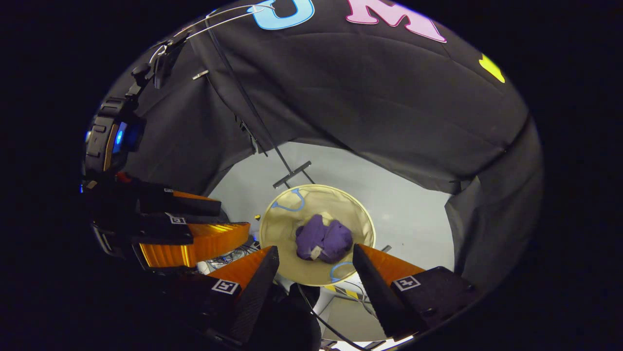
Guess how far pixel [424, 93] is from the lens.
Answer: 39.0 cm
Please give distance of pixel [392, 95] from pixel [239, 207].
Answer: 127.3 cm
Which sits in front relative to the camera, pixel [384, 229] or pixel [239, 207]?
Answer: Pixel [384, 229]
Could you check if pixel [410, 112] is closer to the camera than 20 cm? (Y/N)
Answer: N
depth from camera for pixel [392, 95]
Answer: 48.8 cm
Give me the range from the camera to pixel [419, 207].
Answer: 75.0 cm
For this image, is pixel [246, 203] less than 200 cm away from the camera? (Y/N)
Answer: Y
